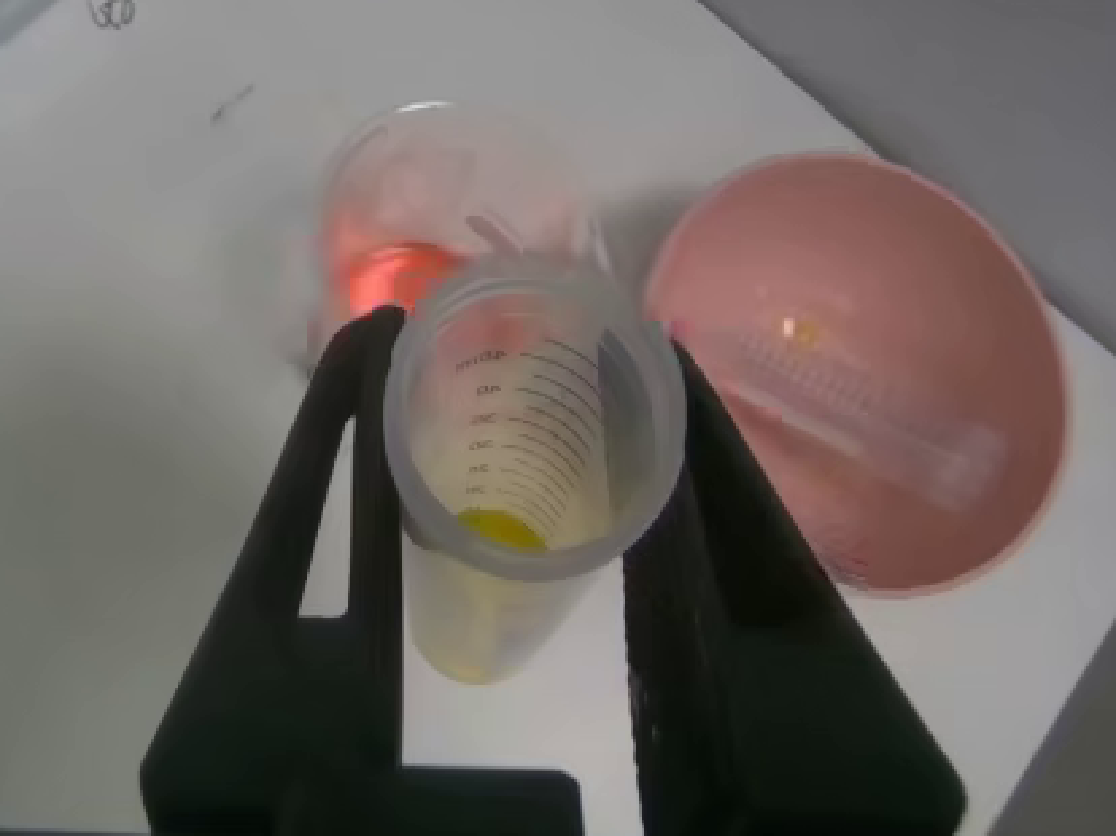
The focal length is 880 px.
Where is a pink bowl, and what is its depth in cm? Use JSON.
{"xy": [828, 254], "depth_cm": 33.3}
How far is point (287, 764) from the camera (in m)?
0.066
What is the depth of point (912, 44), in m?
0.341
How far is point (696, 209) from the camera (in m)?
0.287
